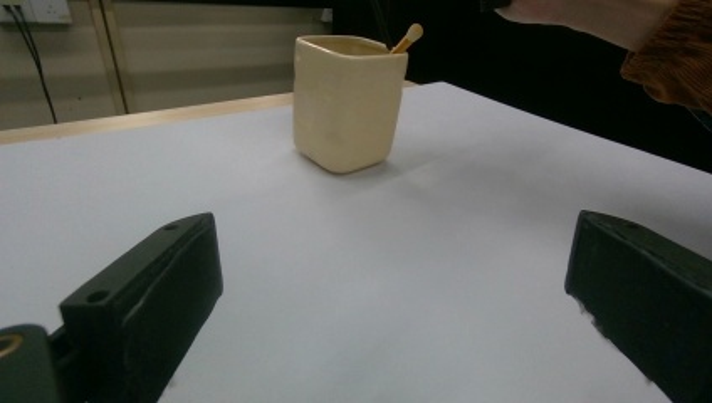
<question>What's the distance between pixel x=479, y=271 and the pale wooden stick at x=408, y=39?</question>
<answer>20.7 cm.</answer>
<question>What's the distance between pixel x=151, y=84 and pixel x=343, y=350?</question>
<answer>150.2 cm.</answer>
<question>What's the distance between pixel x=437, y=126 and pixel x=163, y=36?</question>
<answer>126.9 cm.</answer>
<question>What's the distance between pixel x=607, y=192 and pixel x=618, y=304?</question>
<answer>38.2 cm.</answer>
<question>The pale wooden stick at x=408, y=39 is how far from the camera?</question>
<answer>32.1 cm.</answer>
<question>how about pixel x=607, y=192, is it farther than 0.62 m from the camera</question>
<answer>No.</answer>
